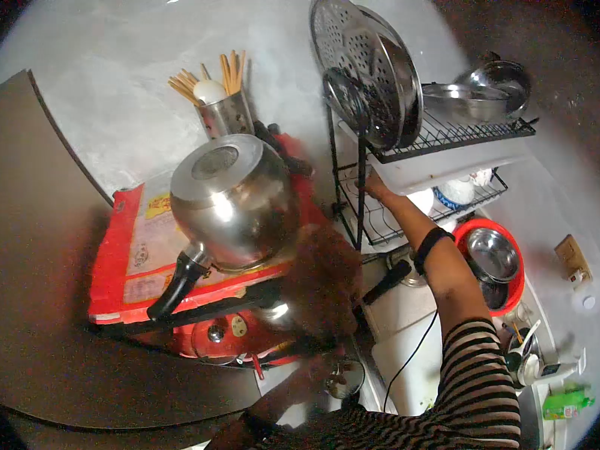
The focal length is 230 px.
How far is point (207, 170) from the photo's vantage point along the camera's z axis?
0.271m

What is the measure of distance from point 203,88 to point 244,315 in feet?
1.965

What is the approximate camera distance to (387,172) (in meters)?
0.341

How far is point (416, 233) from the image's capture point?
0.352 metres

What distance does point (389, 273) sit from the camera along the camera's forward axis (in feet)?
2.194

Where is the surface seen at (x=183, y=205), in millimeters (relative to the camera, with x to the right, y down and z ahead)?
(-147, -25, 264)

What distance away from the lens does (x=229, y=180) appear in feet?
0.852

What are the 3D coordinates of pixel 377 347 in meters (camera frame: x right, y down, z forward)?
(0.216, 0.340, 0.549)

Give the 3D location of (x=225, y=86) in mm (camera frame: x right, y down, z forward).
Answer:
(-146, -273, 377)

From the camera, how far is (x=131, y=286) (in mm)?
321

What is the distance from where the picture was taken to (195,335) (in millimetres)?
558

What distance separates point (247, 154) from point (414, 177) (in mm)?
264

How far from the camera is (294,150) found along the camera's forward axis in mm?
574

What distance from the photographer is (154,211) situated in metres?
0.431
